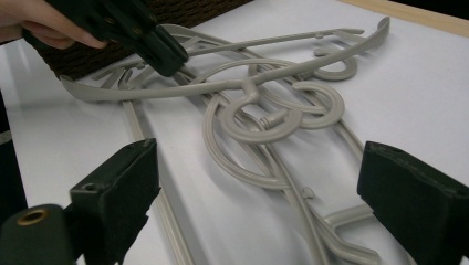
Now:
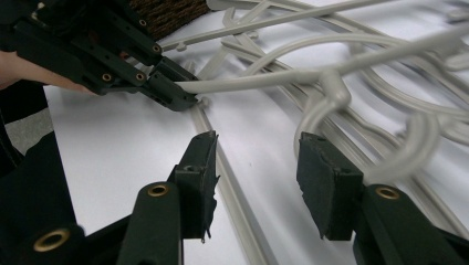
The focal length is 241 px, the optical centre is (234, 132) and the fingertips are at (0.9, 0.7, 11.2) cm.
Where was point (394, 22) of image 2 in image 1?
[283, 55]
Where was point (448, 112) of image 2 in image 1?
[303, 108]
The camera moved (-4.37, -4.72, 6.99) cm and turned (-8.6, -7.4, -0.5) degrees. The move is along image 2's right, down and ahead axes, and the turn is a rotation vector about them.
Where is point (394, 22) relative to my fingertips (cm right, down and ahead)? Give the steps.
Same point in image 1: (283, 55)
Lens distortion: small
Corrected for the turn = (283, 55) rotated by (8.6, 7.4, 0.5) degrees = (322, 10)
Parallax in x = 322 - 394 = -72 px
Pixels from centre = 322 - 234 = 88 px
Depth = (focal length * move right - pixels from centre * move ahead) / parallax = (241 * (-4.37) - 88 * 6.99) / (-72) = (-1053.17 - 615.12) / (-72) = -1668.29 / (-72) = 23.2 cm
Right of the camera ≈ 15.6 cm
Down from the camera ≈ -10.7 cm
Offset = (right, down, depth) - fingertips = (15.6, -10.7, 23.2) - (0.9, 0.7, 11.2) = (14.7, -11.4, 12.0) cm
Is that point where the fingertips would close? no
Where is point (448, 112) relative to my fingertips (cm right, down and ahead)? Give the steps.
Same point in image 1: (303, 108)
Lens distortion: small
Corrected for the turn = (303, 108) rotated by (8.6, 7.4, 0.5) degrees = (341, 69)
Parallax in x = 341 - 448 = -107 px
Pixels from centre = 341 - 234 = 107 px
Depth = (focal length * move right - pixels from centre * move ahead) / parallax = (241 * (-4.37) - 107 * 6.99) / (-107) = (-1053.17 - 747.93) / (-107) = -1801.1 / (-107) = 16.8 cm
Right of the camera ≈ 15.1 cm
Down from the camera ≈ -1.4 cm
Offset = (right, down, depth) - fingertips = (15.1, -1.4, 16.8) - (0.9, 0.7, 11.2) = (14.2, -2.1, 5.6) cm
Is that point where the fingertips would close? no
